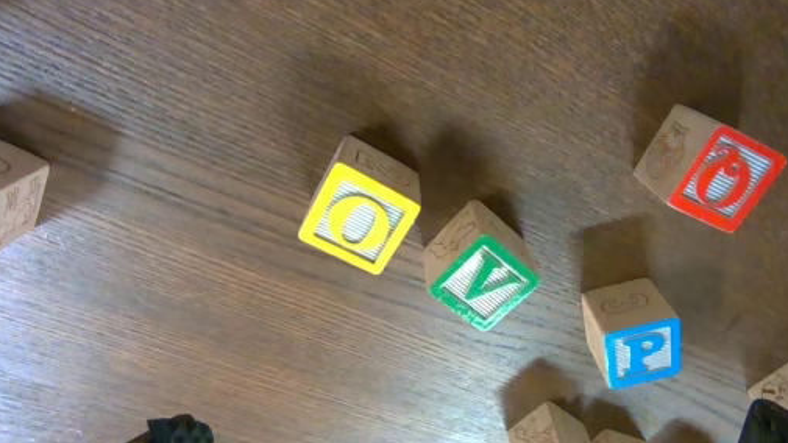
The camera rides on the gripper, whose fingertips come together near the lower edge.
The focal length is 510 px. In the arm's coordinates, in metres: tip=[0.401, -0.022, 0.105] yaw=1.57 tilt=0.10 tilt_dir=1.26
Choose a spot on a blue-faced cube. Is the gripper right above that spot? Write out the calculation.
Blue-faced cube: pixel (631, 317)
Going straight down, the gripper lands at: (431, 212)
Offset right in the image ≈ 0.077 m
Offset up in the image ≈ -0.038 m
Image right, in the arm's axes = (cos(yaw), sin(yaw)) = (cos(1.57), sin(1.57)) = (0.001, 1.000)
Image up, in the arm's axes = (-sin(yaw), cos(yaw)) = (-1.000, 0.001)
Move = offset right * image right + offset up * image up = 0.077 * (0.001, 1.000) + (-0.038) * (-1.000, 0.001) = (0.038, 0.077) m
Goal = tip + move = (0.401, -0.022) + (0.038, 0.077) = (0.439, 0.055) m
Distance to move = sqrt(0.038^2 + 0.077^2) = 0.086 m
Lined up (within 0.02 m)? 0.086 >= 0.02, so no
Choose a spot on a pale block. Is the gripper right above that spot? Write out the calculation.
Pale block: pixel (2, 173)
Going straight down, the gripper lands at: (431, 212)
Offset right in the image ≈ -0.135 m
Offset up in the image ≈ 0.024 m
Image right, in the arm's axes = (cos(yaw), sin(yaw)) = (cos(1.57), sin(1.57)) = (0.001, 1.000)
Image up, in the arm's axes = (-sin(yaw), cos(yaw)) = (-1.000, 0.001)
Move = offset right * image right + offset up * image up = -0.135 * (0.001, 1.000) + 0.024 * (-1.000, 0.001) = (-0.024, -0.135) m
Goal = tip + move = (0.401, -0.022) + (-0.024, -0.135) = (0.377, -0.157) m
Distance to move = sqrt((-0.024)^2 + (-0.135)^2) = 0.137 m
Lined up (within 0.02 m)? 0.137 >= 0.02, so no
